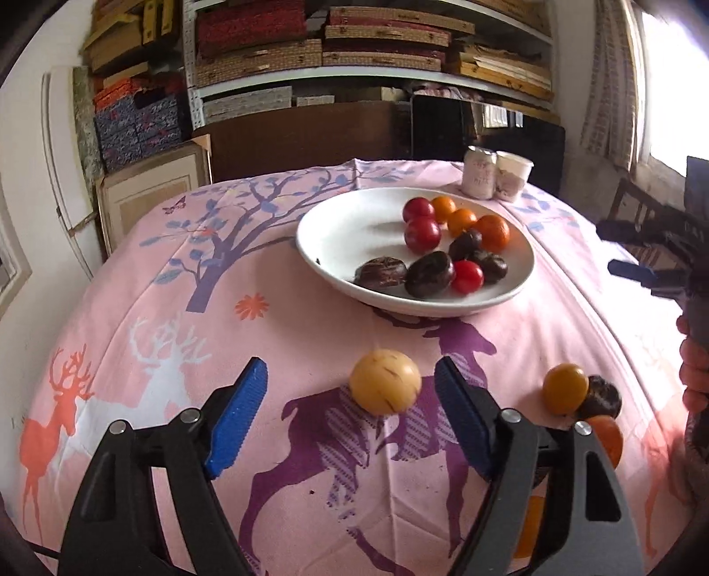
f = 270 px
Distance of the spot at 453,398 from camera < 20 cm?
Yes.
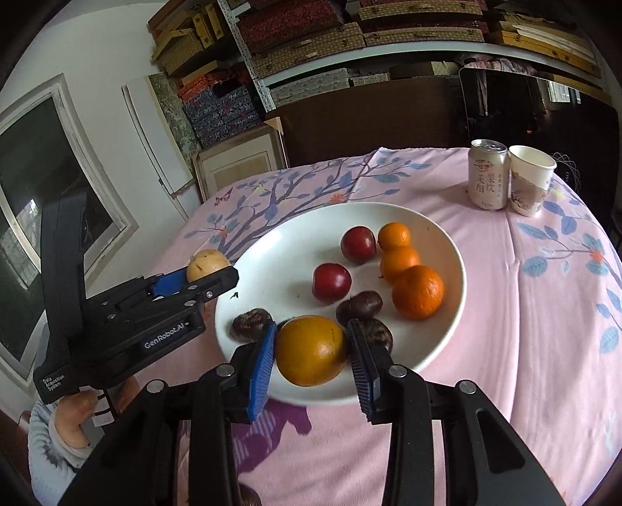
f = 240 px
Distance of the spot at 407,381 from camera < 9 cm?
Yes.
